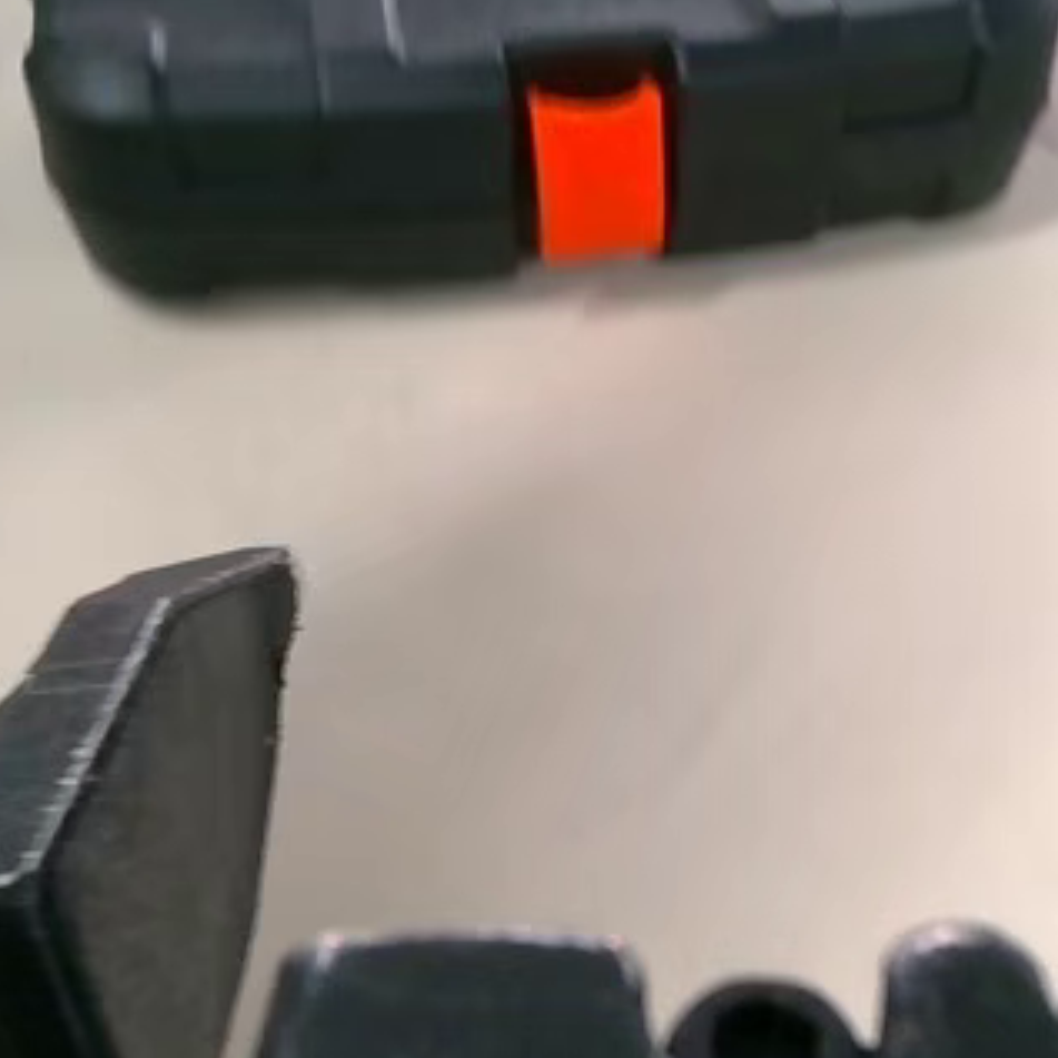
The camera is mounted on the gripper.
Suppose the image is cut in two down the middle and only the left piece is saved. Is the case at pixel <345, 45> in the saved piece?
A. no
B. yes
B.
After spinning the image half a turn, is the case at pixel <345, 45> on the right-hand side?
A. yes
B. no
A.
